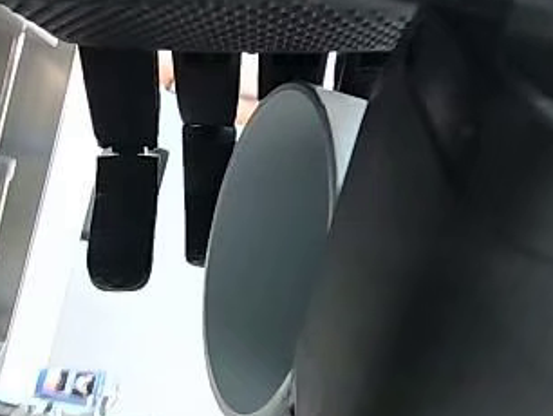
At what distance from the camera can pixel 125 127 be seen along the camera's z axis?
0.146 m

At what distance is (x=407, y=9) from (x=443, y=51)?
0.015 m

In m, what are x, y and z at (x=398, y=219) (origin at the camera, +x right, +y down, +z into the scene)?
(0.012, 0.001, 0.056)

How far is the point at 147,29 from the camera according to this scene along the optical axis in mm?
90

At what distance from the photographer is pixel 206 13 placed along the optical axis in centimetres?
8.2

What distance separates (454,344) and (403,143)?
0.021m

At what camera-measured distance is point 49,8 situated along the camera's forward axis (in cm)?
8.0

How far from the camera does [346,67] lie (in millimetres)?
121

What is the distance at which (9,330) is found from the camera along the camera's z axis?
633 mm

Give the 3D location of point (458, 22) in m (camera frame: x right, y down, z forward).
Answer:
(0.017, -0.017, 0.051)

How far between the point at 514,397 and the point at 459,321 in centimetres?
1.1

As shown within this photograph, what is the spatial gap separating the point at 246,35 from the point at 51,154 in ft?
1.943

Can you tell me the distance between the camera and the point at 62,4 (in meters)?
0.080

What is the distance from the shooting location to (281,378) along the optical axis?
0.396ft

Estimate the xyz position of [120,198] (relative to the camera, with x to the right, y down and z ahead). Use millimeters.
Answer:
(-45, -3, 152)

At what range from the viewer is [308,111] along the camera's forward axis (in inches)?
4.31
